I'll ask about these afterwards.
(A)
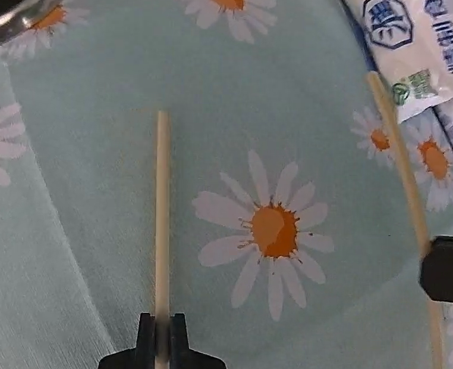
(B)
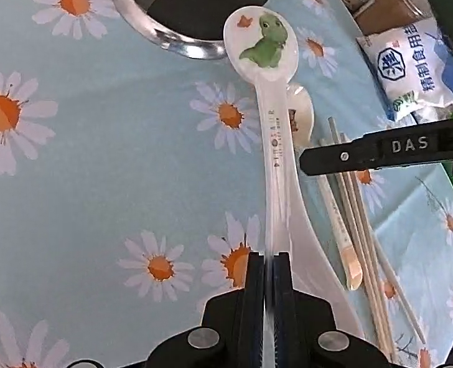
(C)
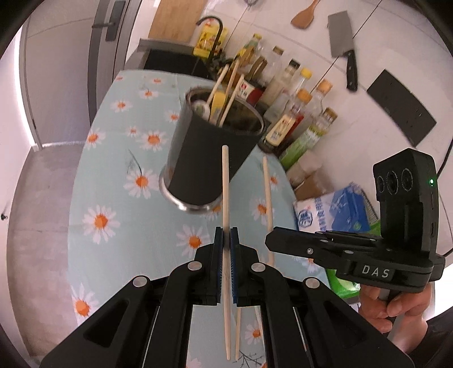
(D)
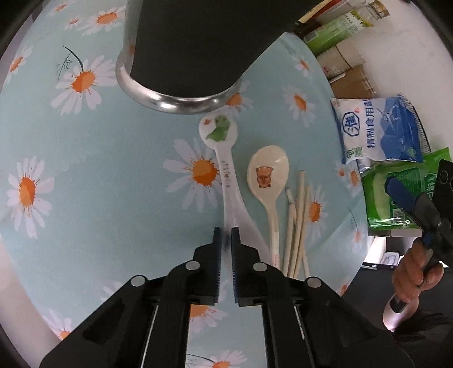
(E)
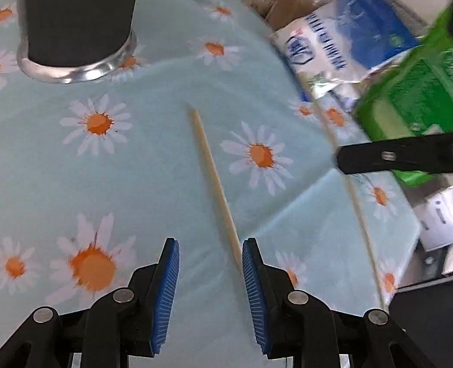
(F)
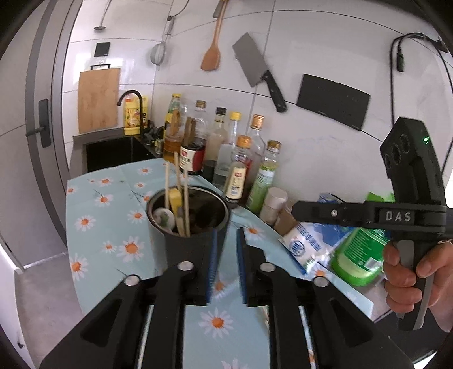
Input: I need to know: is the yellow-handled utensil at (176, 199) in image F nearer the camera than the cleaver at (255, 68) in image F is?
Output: Yes
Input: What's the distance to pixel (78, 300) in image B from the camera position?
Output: About 16.4cm
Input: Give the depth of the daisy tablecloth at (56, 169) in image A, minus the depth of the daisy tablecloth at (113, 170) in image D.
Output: 3.2cm
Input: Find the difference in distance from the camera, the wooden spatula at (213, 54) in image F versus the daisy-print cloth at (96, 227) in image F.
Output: About 17.5cm
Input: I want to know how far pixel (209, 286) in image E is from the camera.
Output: About 16.3cm
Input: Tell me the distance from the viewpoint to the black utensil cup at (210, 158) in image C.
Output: About 19.5cm
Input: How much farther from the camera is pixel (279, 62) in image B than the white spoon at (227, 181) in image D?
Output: 2.1cm
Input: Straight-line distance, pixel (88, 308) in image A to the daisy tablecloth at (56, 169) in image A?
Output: About 5.5cm
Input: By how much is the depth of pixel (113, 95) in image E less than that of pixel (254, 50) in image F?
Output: 19.1cm
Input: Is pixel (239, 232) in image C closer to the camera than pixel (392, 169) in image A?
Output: No
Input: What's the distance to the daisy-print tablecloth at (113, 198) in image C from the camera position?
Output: About 23.3cm
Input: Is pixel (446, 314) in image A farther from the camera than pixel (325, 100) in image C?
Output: No
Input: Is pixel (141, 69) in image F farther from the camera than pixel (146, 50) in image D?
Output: Yes
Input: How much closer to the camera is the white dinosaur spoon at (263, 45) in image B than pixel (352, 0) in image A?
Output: 6.5cm
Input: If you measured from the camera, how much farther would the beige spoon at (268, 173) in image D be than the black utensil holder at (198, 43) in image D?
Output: About 8.5cm
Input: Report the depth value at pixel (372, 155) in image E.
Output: About 14.4cm
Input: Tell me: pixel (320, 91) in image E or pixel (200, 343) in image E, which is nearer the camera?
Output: Pixel (200, 343) in image E
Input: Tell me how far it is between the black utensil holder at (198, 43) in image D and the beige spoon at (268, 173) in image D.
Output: About 11.4cm
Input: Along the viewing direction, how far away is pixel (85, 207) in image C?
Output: About 20.1cm
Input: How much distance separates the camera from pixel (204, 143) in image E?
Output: About 20.5cm
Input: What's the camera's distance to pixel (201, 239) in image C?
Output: About 26.2cm
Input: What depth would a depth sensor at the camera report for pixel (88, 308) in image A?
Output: About 11.9cm
